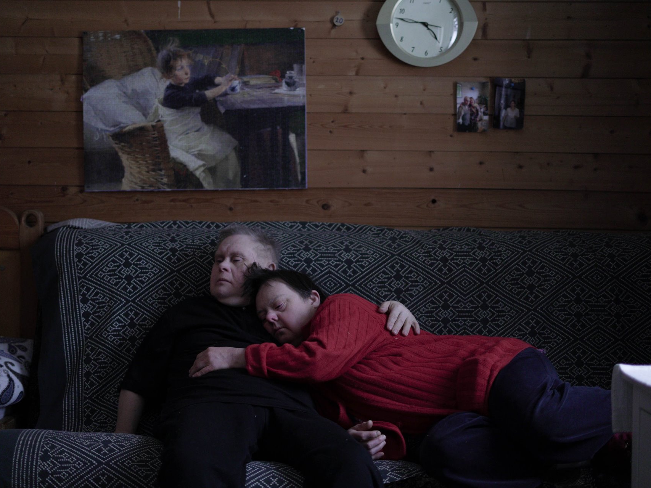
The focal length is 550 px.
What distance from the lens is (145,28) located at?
198cm

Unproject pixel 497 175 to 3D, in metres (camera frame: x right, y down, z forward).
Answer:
(0.63, -0.25, 2.01)

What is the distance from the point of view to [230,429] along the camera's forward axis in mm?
1164

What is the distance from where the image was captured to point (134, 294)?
1.61 metres

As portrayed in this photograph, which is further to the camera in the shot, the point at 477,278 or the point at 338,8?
the point at 338,8

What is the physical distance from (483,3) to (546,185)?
693mm

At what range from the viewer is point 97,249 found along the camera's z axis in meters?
1.65

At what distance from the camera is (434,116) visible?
1998 mm

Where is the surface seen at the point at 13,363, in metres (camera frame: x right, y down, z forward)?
(-0.90, 0.35, 1.58)

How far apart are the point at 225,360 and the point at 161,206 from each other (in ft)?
2.98

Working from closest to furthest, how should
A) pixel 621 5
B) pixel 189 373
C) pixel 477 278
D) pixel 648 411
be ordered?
pixel 648 411
pixel 189 373
pixel 477 278
pixel 621 5

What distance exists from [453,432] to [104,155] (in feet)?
5.04

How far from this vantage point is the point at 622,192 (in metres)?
2.00

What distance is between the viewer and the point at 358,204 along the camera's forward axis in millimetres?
2022

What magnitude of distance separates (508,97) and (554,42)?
261 millimetres

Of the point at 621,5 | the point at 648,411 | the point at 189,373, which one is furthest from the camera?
the point at 621,5

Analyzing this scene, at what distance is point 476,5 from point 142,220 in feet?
4.74

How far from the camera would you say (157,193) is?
6.60ft

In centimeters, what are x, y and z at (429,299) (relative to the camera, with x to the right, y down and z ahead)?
(31, 17, 163)

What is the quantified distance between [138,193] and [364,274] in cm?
92

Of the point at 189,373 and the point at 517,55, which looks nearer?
the point at 189,373

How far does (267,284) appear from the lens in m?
1.41
